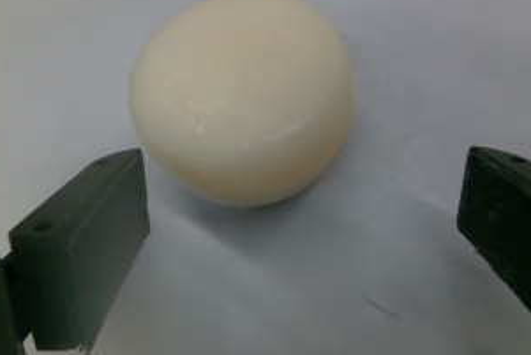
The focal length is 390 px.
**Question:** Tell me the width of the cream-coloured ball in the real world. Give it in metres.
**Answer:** 0.063

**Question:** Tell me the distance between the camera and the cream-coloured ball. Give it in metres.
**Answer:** 0.105

